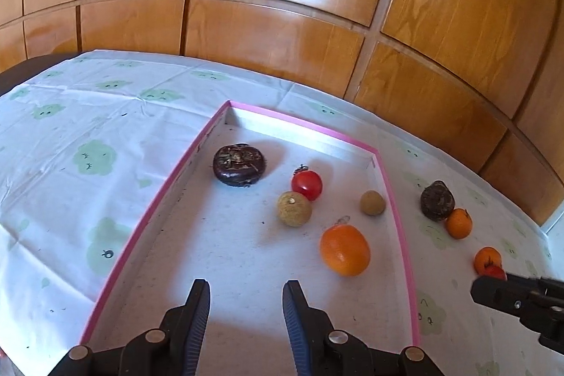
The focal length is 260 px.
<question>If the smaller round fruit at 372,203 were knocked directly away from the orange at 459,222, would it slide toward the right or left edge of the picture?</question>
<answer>left</answer>
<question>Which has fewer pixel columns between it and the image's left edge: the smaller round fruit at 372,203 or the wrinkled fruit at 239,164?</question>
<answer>the wrinkled fruit</answer>
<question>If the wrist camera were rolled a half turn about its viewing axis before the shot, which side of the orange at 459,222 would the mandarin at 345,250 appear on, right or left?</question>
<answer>right</answer>
